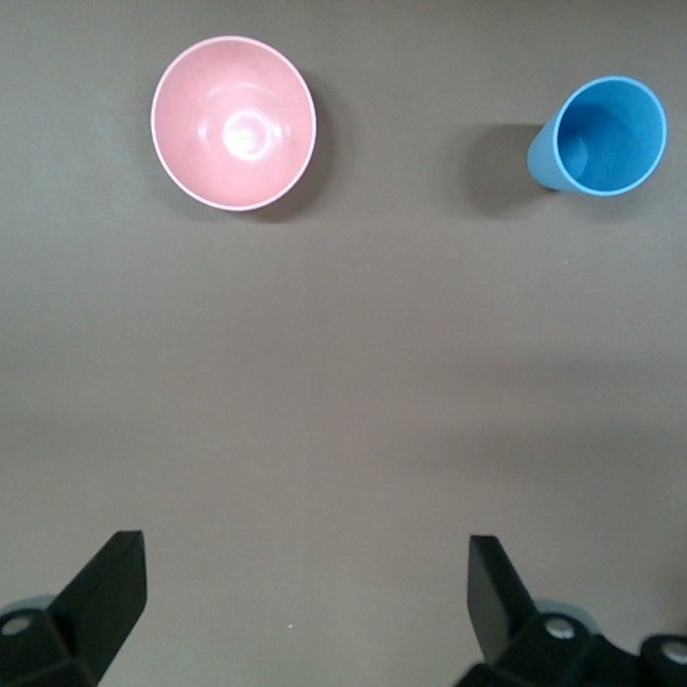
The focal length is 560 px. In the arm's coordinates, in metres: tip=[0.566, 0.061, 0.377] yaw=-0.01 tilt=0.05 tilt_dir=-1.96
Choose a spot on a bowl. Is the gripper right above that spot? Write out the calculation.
Bowl: pixel (232, 110)
Spot straight below the gripper: (340, 343)
Gap right in the picture: about -0.091 m
Gap up in the picture: about 0.213 m
Picture right, in the arm's axes = (cos(yaw), sin(yaw)) = (cos(-0.01), sin(-0.01)) = (1.000, -0.010)
Picture up, in the arm's axes = (-sin(yaw), cos(yaw)) = (0.010, 1.000)
Move = gap right * picture right + gap up * picture up = -0.091 * (1.000, -0.010) + 0.213 * (0.010, 1.000) = (-0.089, 0.214) m
Goal = tip + move = (0.566, 0.061) + (-0.089, 0.214) = (0.477, 0.275) m
Distance to move = sqrt((-0.089)^2 + 0.214^2) = 0.232 m
Lined up (within 0.02 m)? 0.232 >= 0.02, so no
